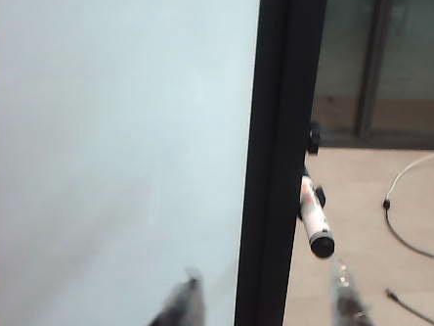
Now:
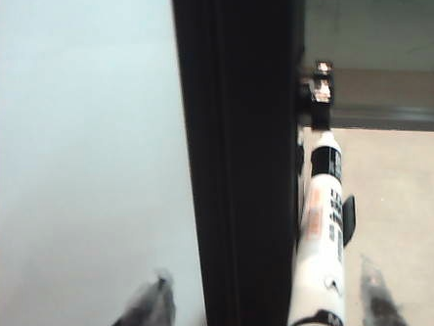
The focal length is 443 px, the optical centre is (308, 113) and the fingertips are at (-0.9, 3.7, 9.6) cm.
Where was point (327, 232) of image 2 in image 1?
[314, 200]
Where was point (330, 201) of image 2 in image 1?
[311, 188]
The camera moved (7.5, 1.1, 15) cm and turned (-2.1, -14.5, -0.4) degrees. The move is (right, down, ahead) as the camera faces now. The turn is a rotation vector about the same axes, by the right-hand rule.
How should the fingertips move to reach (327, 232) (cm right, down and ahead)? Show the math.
Same point in image 1: (314, 200)
Lens distortion: small
With the camera's turn undone = (314, 200) rotated by (2.1, 14.5, 0.4) degrees = (428, 186)
Disparity in x = 428 - 327 = 101 px
Pixels from centre = 428 - 308 = 120 px
Depth = (focal length * move right - pixels from centre * move ahead) / disparity = (443 * 7.5 - 120 * 15) / 101 = (3322.5 - 1800) / 101 = 1522.5 / 101 = 15.1 cm
Right of the camera = (x - centre x) * depth / focal length = (327 - 308) * 15.1 / 443 = 0.6 cm
Down from the camera = (y - centre y) * depth / focal length = (232 - 113) * 15.1 / 443 = 4.1 cm
Offset = (right, down, depth) - fingertips = (0.6, 4.1, 15.1) - (-0.9, 3.7, 9.6) = (1.5, 0.4, 5.5) cm
Between the fingers? no
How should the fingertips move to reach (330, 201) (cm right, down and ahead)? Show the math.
Same point in image 1: (311, 188)
Lens distortion: small
With the camera's turn undone = (311, 188) rotated by (2.1, 14.5, 0.4) degrees = (425, 174)
Disparity in x = 425 - 330 = 95 px
Pixels from centre = 425 - 308 = 117 px
Depth = (focal length * move right - pixels from centre * move ahead) / disparity = (443 * 7.5 - 117 * 15) / 95 = (3322.5 - 1755) / 95 = 1567.5 / 95 = 16.5 cm
Right of the camera = (x - centre x) * depth / focal length = (330 - 308) * 16.5 / 443 = 0.8 cm
Down from the camera = (y - centre y) * depth / focal length = (201 - 113) * 16.5 / 443 = 3.3 cm
Offset = (right, down, depth) - fingertips = (0.8, 3.3, 16.5) - (-0.9, 3.7, 9.6) = (1.7, -0.4, 6.9) cm
Between the fingers? no
